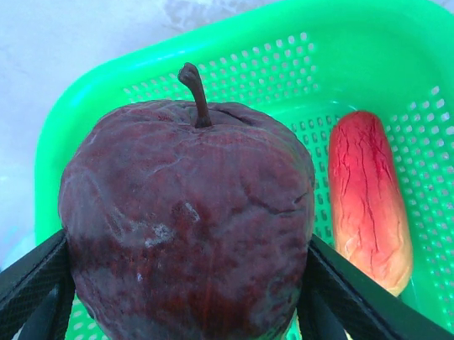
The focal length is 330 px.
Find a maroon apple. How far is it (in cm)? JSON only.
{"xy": [185, 197], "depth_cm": 7.3}
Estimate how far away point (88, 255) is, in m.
0.08
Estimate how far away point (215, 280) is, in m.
0.07
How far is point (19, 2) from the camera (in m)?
0.43
